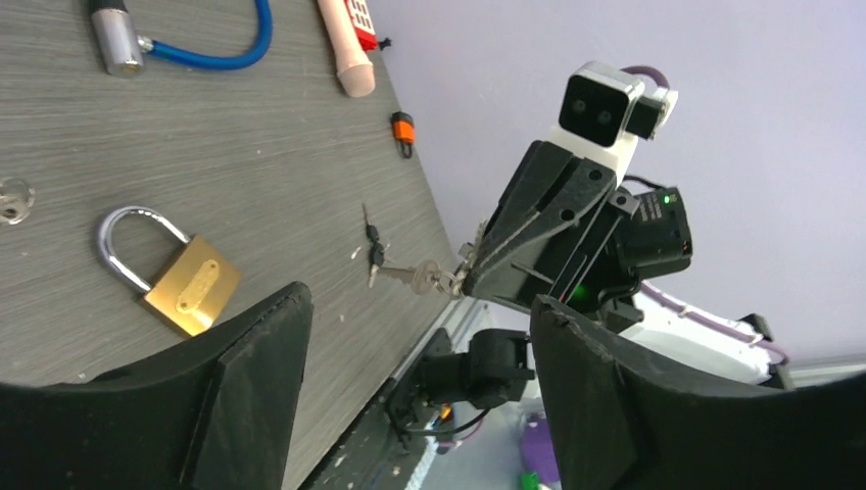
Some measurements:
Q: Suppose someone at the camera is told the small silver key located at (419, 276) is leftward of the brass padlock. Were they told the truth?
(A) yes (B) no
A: (B) no
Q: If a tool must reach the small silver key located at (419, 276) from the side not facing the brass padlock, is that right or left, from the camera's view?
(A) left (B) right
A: (B) right
